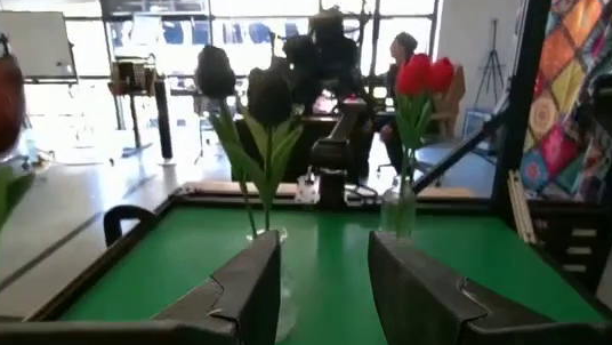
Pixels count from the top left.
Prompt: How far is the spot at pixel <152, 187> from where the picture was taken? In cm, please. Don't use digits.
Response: three hundred thirty centimetres

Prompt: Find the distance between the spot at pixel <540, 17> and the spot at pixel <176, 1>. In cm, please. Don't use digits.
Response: four hundred thirty-two centimetres

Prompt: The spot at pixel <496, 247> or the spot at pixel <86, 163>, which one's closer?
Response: the spot at pixel <496, 247>

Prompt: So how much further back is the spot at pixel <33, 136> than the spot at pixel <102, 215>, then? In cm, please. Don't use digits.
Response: one hundred seventy-nine centimetres

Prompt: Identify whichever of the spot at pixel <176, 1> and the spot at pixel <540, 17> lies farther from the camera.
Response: the spot at pixel <176, 1>

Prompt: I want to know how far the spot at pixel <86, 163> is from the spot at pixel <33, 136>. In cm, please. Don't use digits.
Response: one hundred twenty-three centimetres

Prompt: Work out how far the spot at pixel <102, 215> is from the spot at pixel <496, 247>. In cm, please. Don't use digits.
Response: two hundred seventy-nine centimetres

